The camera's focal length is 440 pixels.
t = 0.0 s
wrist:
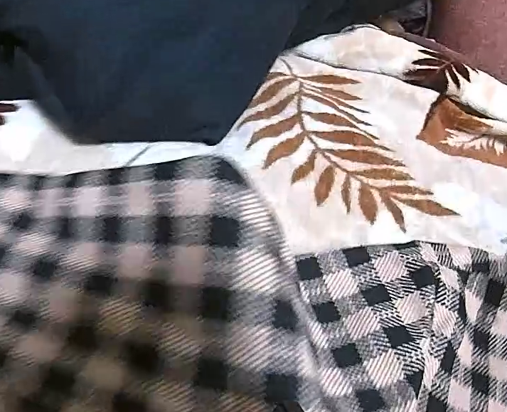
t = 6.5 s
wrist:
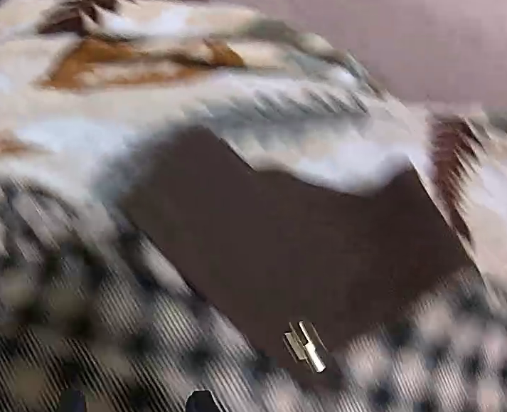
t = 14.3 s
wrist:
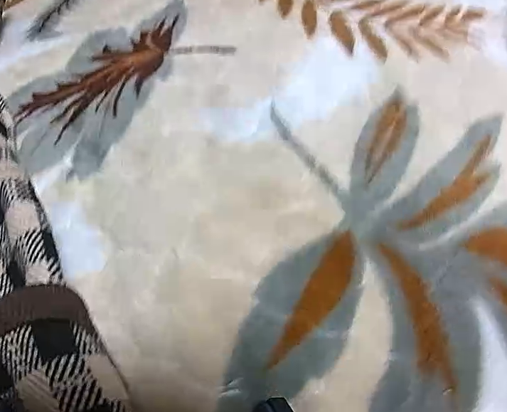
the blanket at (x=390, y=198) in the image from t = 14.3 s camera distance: 15.5 centimeters
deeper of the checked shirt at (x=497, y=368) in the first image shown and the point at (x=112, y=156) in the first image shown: the point at (x=112, y=156) in the first image shown
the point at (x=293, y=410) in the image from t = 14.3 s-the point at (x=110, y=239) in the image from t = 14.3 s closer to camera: the point at (x=293, y=410) in the image from t = 14.3 s
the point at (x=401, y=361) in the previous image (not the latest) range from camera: 18.9 centimeters
